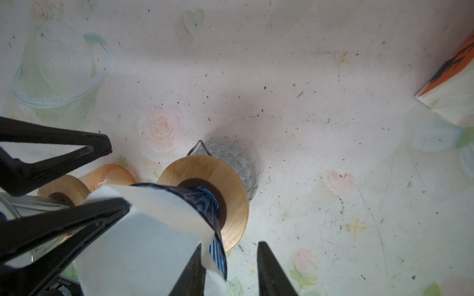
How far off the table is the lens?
25.0cm
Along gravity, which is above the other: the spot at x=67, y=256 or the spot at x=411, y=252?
the spot at x=67, y=256
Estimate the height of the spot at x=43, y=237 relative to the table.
20.0cm
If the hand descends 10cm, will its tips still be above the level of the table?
yes
